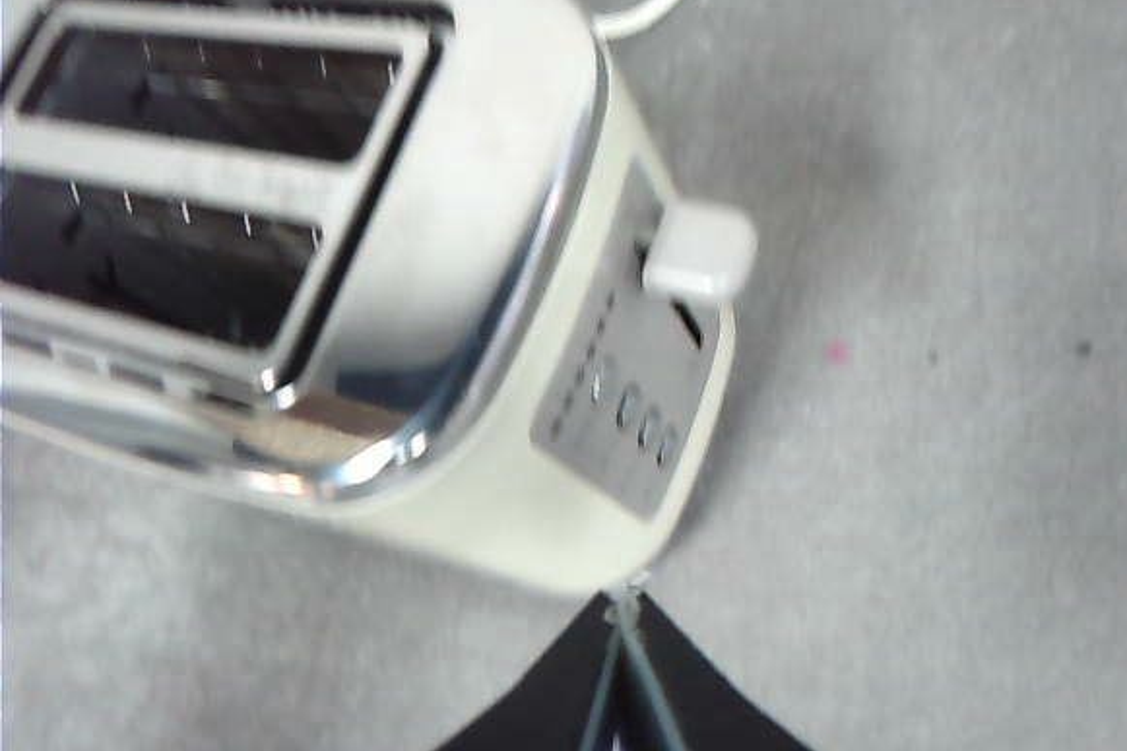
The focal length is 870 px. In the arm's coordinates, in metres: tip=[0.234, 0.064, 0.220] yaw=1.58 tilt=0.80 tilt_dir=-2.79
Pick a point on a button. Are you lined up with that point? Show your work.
Button: pixel (699, 253)
Spot straight below the gripper: (814, 712)
Offset right in the picture ~ -0.006 m
Offset up in the picture ~ 0.110 m
Picture right, in the arm's axes = (cos(yaw), sin(yaw)) = (cos(1.58), sin(1.58)) = (-0.009, 1.000)
Picture up, in the arm's axes = (-sin(yaw), cos(yaw)) = (-1.000, -0.009)
Move = offset right * picture right + offset up * picture up = -0.006 * (-0.009, 1.000) + 0.110 * (-1.000, -0.009) = (-0.110, -0.007) m
New position = tip + move = (0.234, 0.064) + (-0.110, -0.007) = (0.124, 0.057) m
Length of the move = sqrt((-0.110)**2 + (-0.007)**2) = 0.110 m
Lined up (within 0.02 m)? 0.110 >= 0.02, so no
